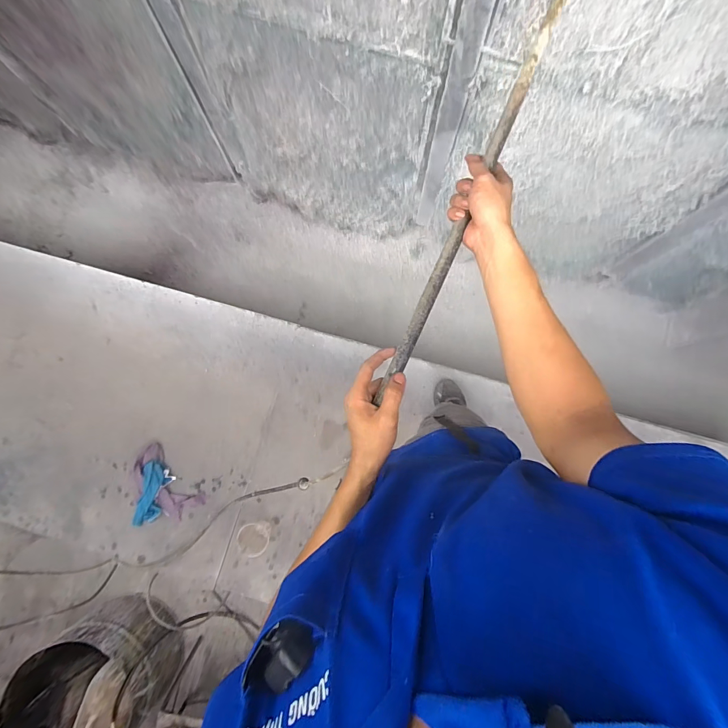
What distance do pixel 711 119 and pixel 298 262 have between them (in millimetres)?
1917

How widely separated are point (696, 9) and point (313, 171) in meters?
1.55

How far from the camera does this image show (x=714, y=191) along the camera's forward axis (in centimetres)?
142.5

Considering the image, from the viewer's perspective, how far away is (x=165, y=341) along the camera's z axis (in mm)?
1665

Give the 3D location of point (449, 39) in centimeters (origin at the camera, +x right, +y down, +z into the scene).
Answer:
(26.5, -101.0, 115.9)

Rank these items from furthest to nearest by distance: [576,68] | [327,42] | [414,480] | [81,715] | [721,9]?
[81,715] → [327,42] → [576,68] → [721,9] → [414,480]

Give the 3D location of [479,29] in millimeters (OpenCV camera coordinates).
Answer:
(341, -986, 1098)

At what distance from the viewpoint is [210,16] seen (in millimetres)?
1327

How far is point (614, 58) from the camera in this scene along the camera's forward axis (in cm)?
107.2

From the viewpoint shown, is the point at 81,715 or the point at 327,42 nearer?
the point at 327,42

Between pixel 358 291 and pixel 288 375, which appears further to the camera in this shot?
pixel 358 291

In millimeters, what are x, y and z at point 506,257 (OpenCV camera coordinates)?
(173, -129, 453)

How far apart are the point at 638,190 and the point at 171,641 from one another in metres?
2.95

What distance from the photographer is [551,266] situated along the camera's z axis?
2.22 m

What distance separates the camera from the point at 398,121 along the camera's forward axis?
1533mm

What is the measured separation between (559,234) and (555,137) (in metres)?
0.62

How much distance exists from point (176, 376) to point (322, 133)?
128.4cm

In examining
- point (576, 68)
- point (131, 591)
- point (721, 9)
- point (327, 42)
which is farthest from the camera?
point (131, 591)

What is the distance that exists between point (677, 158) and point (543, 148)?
0.45 m

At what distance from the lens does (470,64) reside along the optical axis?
1.22 metres

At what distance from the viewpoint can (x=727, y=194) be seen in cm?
143.0

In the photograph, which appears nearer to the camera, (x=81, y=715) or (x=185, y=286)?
(x=81, y=715)

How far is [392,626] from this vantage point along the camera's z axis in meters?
0.24
